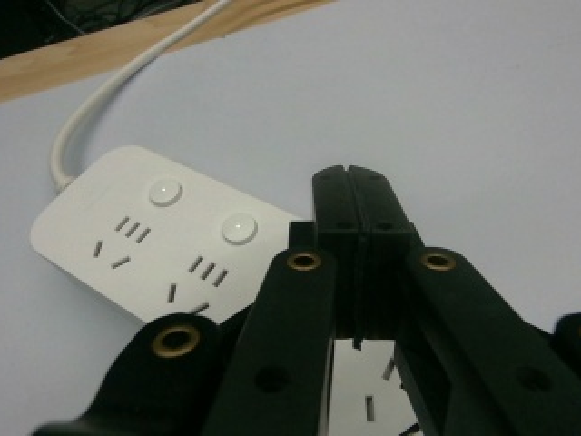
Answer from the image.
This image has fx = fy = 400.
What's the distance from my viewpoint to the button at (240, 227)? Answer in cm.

16.8

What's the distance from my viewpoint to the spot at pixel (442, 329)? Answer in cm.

6.1

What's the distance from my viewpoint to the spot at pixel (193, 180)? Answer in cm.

18.9

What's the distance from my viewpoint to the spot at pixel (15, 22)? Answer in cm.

114.2

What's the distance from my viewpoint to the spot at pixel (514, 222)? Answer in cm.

19.0

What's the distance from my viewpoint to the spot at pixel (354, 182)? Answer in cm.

10.7

